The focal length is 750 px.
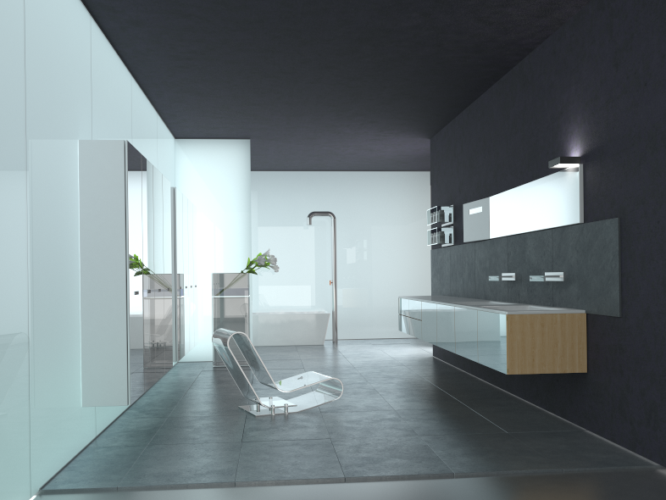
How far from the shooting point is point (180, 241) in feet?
32.9

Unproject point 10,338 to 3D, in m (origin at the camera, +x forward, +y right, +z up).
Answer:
(4.56, -1.95, -0.54)

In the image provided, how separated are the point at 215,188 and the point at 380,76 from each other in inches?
185

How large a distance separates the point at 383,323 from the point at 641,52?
11.6 metres

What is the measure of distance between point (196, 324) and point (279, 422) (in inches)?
194

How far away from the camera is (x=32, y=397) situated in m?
4.95

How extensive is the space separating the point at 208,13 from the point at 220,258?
6.40 meters

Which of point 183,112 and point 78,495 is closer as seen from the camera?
point 78,495

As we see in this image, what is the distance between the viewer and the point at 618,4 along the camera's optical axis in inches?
239

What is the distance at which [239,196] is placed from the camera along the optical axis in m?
12.8

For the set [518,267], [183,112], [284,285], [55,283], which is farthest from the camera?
[284,285]

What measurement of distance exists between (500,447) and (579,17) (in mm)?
3891

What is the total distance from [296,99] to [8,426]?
21.6ft

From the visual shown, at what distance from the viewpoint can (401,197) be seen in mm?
16967

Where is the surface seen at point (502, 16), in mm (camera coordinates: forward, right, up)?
(6969, 1557, 2147)

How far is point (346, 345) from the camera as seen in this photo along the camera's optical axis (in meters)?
15.4

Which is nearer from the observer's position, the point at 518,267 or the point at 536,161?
the point at 536,161

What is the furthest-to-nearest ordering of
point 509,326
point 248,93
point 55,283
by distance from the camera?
1. point 248,93
2. point 509,326
3. point 55,283

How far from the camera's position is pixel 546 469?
5.34 m

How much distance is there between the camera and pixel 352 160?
15.5 meters

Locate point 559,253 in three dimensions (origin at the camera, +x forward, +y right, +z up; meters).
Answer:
(7.24, 2.20, -0.04)

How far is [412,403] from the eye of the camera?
821 centimetres

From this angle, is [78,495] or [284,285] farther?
[284,285]
